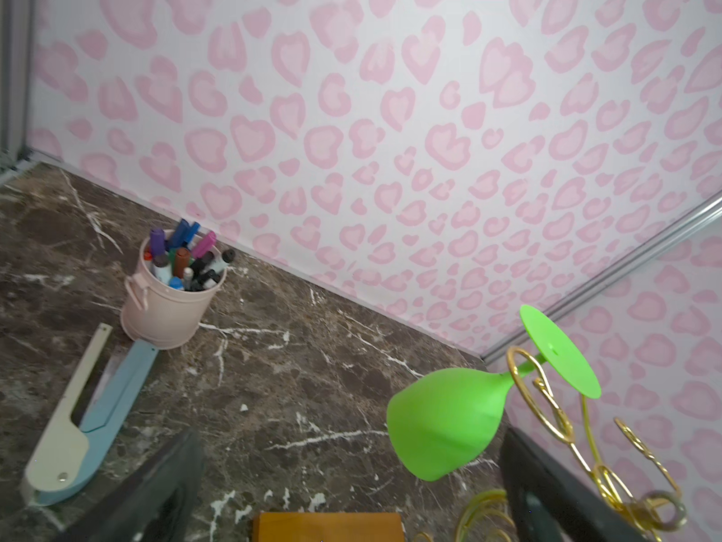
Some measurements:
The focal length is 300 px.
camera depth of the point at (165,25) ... 15.5 inches.
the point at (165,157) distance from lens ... 19.6 inches.
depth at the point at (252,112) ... 18.8 inches.
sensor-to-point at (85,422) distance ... 10.6 inches.
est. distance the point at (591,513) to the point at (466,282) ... 30.2 inches.
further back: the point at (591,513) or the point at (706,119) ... The point at (706,119).
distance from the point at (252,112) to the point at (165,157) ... 6.6 inches.
